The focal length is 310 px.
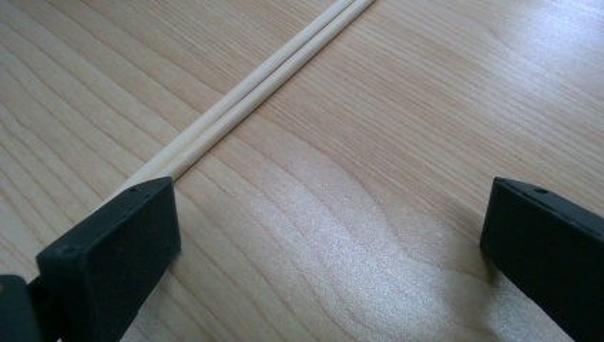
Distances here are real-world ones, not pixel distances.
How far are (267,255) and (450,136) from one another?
8.0 cm

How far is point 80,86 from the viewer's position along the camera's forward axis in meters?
0.13

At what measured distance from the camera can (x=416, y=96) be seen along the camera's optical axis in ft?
0.41

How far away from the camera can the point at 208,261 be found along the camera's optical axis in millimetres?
97

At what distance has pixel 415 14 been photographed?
0.14 m

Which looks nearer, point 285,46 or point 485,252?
point 485,252

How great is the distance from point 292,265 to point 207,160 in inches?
1.91

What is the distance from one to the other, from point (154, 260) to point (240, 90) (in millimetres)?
75

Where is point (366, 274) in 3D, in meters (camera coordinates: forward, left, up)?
(0.095, -0.020, -0.032)

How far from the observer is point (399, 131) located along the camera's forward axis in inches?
4.61

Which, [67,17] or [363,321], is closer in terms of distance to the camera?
[363,321]

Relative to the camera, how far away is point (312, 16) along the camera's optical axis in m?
0.14

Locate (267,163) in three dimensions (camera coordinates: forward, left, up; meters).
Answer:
(0.112, 0.012, 0.003)

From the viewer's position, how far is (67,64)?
0.13m

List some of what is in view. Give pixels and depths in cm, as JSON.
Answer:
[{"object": "chopsticks", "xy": [250, 103], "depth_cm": 12.3}]

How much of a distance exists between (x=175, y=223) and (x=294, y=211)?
3.8 cm

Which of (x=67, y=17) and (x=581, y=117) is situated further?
(x=67, y=17)

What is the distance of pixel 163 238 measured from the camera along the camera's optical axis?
0.08 metres
